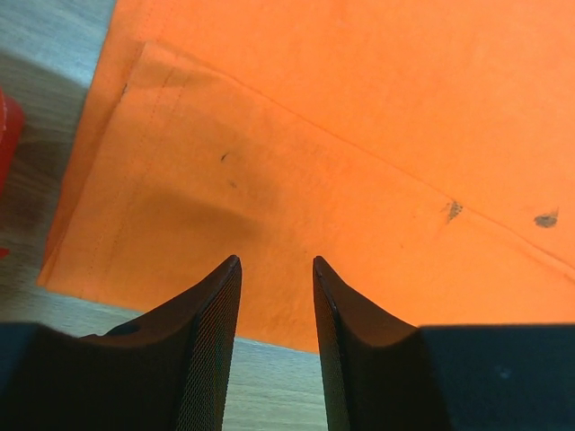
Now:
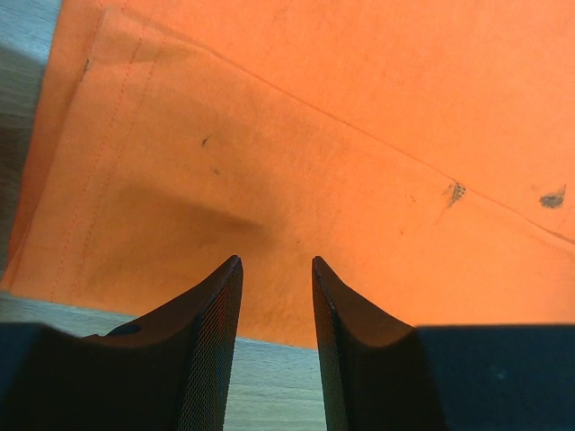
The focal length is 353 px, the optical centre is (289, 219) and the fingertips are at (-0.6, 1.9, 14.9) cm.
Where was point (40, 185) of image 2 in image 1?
[77, 192]
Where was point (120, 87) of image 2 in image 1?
[152, 108]
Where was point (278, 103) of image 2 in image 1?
[290, 125]
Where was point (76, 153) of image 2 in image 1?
[111, 165]
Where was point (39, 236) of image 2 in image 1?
[74, 238]
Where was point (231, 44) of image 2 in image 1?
[250, 72]
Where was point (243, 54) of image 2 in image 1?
[261, 81]
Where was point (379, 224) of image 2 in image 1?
[381, 238]
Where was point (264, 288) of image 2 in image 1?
[272, 294]
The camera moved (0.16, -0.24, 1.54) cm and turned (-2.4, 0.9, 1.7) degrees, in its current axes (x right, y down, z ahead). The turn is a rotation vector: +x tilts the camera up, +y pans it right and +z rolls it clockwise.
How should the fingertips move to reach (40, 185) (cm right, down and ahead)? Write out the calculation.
Match in image 1: (77, 192)
Lens distortion: small
Without the rotation = (77, 192) rotated by (2.4, -0.9, -1.7) degrees = (68, 183)
Shift in x = 68 - 40 = 28 px
Pixels from centre = 68 - 289 = -221 px
Depth = (focal length × move right - pixels from centre × move ahead) / shift = (353 × 0.16 - (-221) × 1.54) / 28 = (56.48 - (-340.34)) / 28 = 396.82 / 28 = 14.2 cm
Right of the camera ≈ -10.2 cm
Down from the camera ≈ -1.4 cm
Offset = (right, down, depth) - fingertips = (-10.2, -1.4, 14.2) - (-0.6, 1.9, 14.9) = (-9.6, -3.3, -0.7) cm
Between the fingers? no
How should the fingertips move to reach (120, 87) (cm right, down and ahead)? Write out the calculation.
Match in image 1: (152, 108)
Lens distortion: small
Without the rotation = (152, 108) rotated by (2.4, -0.9, -1.7) degrees = (140, 95)
Shift in x = 140 - 120 = 20 px
Pixels from centre = 140 - 289 = -149 px
Depth = (focal length × move right - pixels from centre × move ahead) / shift = (353 × 0.16 - (-149) × 1.54) / 20 = (56.48 - (-229.46)) / 20 = 285.94 / 20 = 14.3 cm
Right of the camera = (x - centre x) × depth / focal length = (120 - 289) × 14.3 / 353 = -6.8 cm
Down from the camera = (y - centre y) × depth / focal length = (87 - 219) × 14.3 / 353 = -5.3 cm
Offset = (right, down, depth) - fingertips = (-6.8, -5.3, 14.3) - (-0.6, 1.9, 14.9) = (-6.2, -7.2, -0.6) cm
Between the fingers? no
